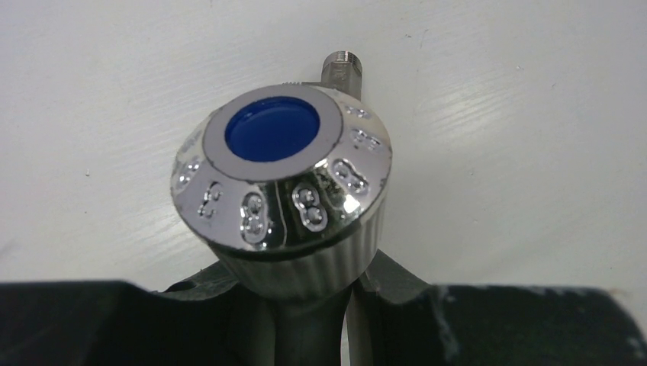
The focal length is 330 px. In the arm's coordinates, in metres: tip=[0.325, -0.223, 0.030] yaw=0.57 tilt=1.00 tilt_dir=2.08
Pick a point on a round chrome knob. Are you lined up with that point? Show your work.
Round chrome knob: at (281, 169)
Where the gripper would land if lowered vertically: (317, 223)
Error right in the image ≈ -0.010 m
Error up in the image ≈ 0.010 m
Image right, in the arm's axes = (cos(yaw), sin(yaw)) = (cos(0.57), sin(0.57)) = (0.842, 0.540)
Image up, in the arm's axes = (-sin(yaw), cos(yaw)) = (-0.540, 0.842)
Move = error right × image right + error up × image up = -0.010 × (0.842, 0.540) + 0.010 × (-0.540, 0.842) = (-0.014, 0.003) m
New position = tip + move = (0.325, -0.223) + (-0.014, 0.003) = (0.311, -0.220) m
Distance to move = √((-0.014)² + 0.003²) = 0.014 m
Lined up (within 0.02 m)? 0.014 < 0.02, so yes
